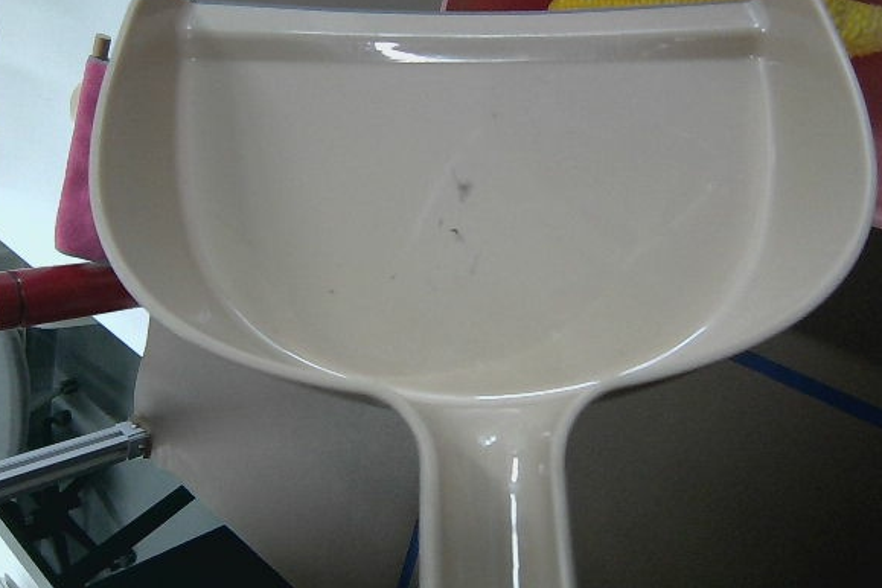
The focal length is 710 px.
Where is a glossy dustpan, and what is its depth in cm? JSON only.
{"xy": [474, 220], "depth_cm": 23.1}
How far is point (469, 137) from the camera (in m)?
0.240
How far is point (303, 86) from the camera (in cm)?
24.8
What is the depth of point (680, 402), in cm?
43.8
